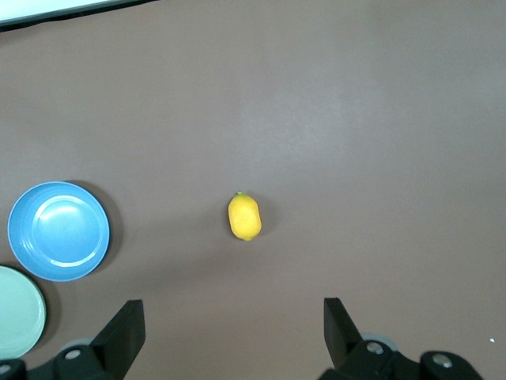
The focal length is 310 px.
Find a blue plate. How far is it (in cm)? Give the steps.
Position in the image: (58, 230)
Opposite edges: (8, 231), (109, 231)
Apparent size = 109 − 8 = 101 px
True size ≈ 19.8 cm
Distance = focal length × true size ÷ apparent size = 310 × 19.8 ÷ 101 = 60.8 cm
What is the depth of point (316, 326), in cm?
62.8
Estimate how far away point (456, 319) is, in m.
0.625
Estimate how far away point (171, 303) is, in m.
0.626
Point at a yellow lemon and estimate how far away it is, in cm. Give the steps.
Position in the image: (244, 217)
Opposite edges: (238, 192), (249, 239)
Apparent size = √((249 − 238)² + (239 − 192)²) = 48 px
True size ≈ 9.0 cm
Distance = focal length × true size ÷ apparent size = 310 × 9.0 ÷ 48 = 58.1 cm
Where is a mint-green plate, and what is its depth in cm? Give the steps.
Position in the image: (16, 313)
Opposite edges: (23, 274), (23, 355)
Apparent size = 355 − 274 = 81 px
True size ≈ 16.4 cm
Distance = focal length × true size ÷ apparent size = 310 × 16.4 ÷ 81 = 62.8 cm
